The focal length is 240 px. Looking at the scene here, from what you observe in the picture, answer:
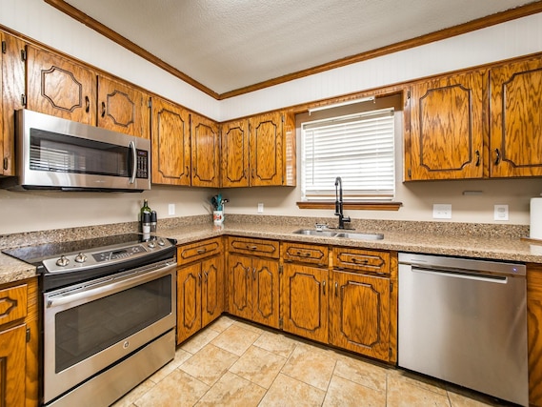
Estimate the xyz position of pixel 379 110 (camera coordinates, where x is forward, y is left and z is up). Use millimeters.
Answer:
(2306, -1026, 883)

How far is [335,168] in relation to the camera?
257cm

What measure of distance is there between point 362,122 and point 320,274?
153cm

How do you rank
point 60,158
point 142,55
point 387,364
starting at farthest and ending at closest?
1. point 142,55
2. point 387,364
3. point 60,158

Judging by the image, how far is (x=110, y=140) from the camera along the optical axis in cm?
172

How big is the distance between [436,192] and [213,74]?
8.09 ft

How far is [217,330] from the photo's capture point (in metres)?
2.28

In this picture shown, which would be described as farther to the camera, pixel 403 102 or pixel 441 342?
pixel 403 102

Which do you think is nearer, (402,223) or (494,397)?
(494,397)

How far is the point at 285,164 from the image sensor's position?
2.55 meters

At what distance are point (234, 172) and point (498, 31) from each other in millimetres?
2481

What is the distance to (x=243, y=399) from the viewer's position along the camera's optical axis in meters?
1.52

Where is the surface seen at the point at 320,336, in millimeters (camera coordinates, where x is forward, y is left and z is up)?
(2001, -407, -1097)

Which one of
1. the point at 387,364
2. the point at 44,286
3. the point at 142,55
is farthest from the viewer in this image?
the point at 142,55

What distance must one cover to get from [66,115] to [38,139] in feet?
0.93

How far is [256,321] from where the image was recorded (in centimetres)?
230

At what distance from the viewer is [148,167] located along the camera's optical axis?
196 centimetres

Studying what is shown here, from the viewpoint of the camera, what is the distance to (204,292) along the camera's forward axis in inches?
86.9

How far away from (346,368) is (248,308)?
3.18 feet

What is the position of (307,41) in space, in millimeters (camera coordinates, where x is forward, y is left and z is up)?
(2081, -309, 1386)

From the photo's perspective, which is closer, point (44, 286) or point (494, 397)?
point (44, 286)

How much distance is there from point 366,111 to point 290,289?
183 cm

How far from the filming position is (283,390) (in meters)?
1.59
